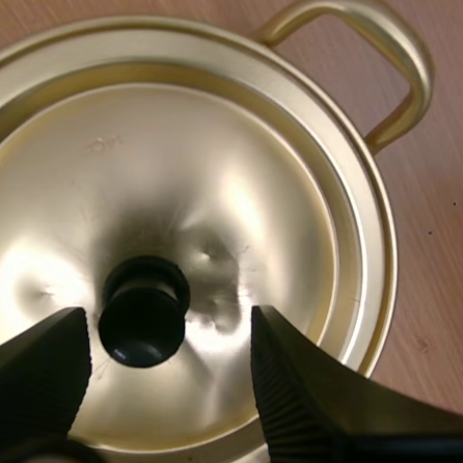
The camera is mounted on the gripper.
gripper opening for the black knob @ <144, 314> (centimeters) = 2.2
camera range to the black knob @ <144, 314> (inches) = 4.2
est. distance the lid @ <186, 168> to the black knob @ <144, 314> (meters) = 0.050
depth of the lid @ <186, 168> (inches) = 5.2
